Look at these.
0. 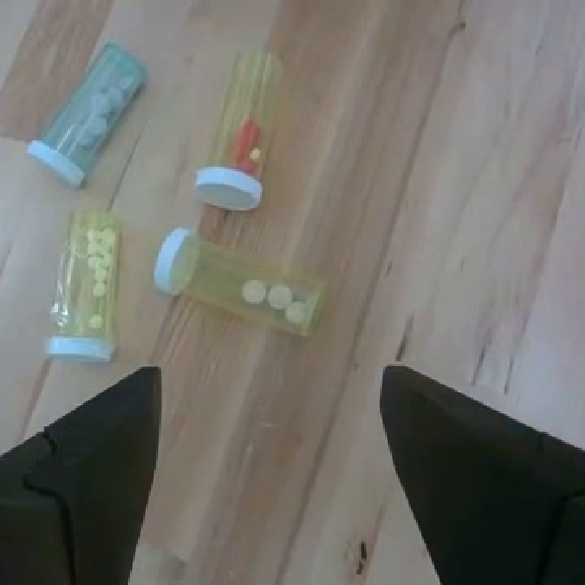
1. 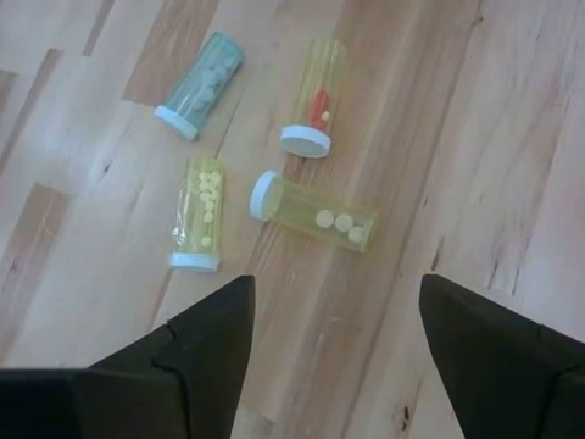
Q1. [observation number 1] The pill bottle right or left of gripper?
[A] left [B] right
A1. A

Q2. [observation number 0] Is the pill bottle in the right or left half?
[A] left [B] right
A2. A

